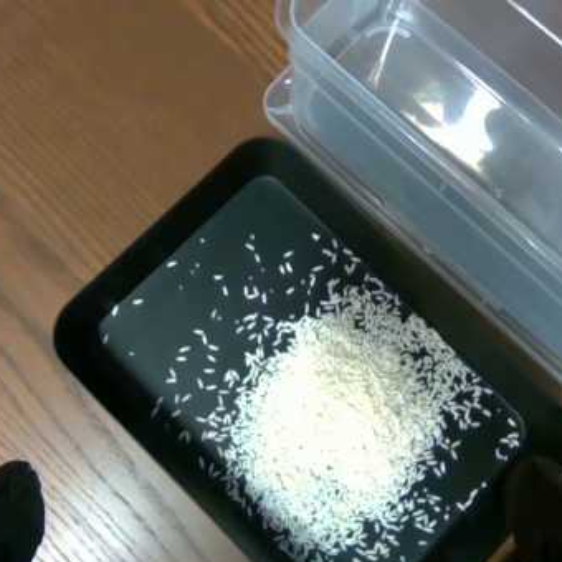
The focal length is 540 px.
1. is the black tray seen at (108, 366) left of the jaws
Answer yes or no.
Yes.
2. Is the black tray still farther away than 15cm along the line the tool tip is pointing? Answer yes or no.
Yes.
